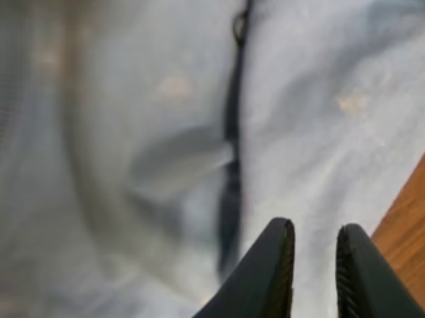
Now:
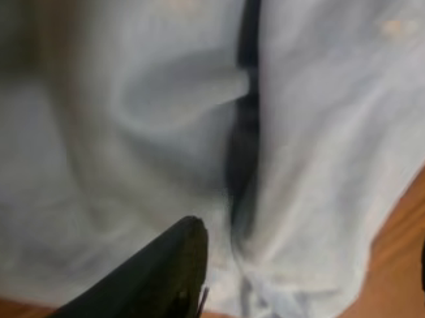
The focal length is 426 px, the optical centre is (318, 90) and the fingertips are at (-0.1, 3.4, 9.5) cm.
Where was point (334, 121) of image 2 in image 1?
[303, 181]
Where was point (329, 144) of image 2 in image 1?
[300, 199]
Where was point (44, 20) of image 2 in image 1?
[71, 112]
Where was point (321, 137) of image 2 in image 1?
[292, 194]
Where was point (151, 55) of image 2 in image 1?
[153, 134]
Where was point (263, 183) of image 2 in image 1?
[244, 235]
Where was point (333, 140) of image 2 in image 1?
[303, 196]
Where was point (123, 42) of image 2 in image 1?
[131, 126]
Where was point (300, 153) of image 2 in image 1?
[275, 208]
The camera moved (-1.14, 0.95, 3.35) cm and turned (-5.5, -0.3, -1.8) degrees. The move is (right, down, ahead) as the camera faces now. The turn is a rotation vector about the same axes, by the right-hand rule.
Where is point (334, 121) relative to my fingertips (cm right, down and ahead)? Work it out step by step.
Same point in image 1: (303, 181)
Lens distortion: small
With the camera's turn undone = (303, 181) rotated by (5.5, 0.3, 1.8) degrees = (303, 138)
Disparity in x = 303 - 334 = -31 px
Pixels from centre = 303 - 318 = -15 px
Depth = (focal length × move right - pixels from centre × move ahead) / disparity = (426 × (-1.14) - (-15) × 3.35) / (-31) = (-485.64 - (-50.25)) / (-31) = -435.39 / (-31) = 14.0 cm
Right of the camera = (x - centre x) × depth / focal length = (334 - 318) × 14.0 / 426 = 0.5 cm
Down from the camera = (y - centre y) × depth / focal length = (121 - 90) × 14.0 / 426 = 1.0 cm
From the fingertips = (right, down, depth) - fingertips = (0.5, 1.0, 14.0) - (-0.1, 3.4, 9.5) = (0.6, -2.4, 4.5) cm
Would the fingertips close on that exact spot? no
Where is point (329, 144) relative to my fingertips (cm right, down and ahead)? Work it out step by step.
Same point in image 1: (300, 199)
Lens distortion: small
With the camera's turn undone = (300, 199) rotated by (5.5, 0.3, 1.8) degrees = (300, 156)
Disparity in x = 300 - 329 = -29 px
Pixels from centre = 300 - 318 = -18 px
Depth = (focal length × move right - pixels from centre × move ahead) / disparity = (426 × (-1.14) - (-18) × 3.35) / (-29) = (-485.64 - (-60.3)) / (-29) = -425.34 / (-29) = 14.7 cm
Right of the camera = (x - centre x) × depth / focal length = (329 - 318) × 14.7 / 426 = 0.4 cm
Down from the camera = (y - centre y) × depth / focal length = (144 - 90) × 14.7 / 426 = 1.9 cm
From the fingertips = (right, down, depth) - fingertips = (0.4, 1.9, 14.7) - (-0.1, 3.4, 9.5) = (0.5, -1.5, 5.2) cm
Would the fingertips close on that exact spot? no
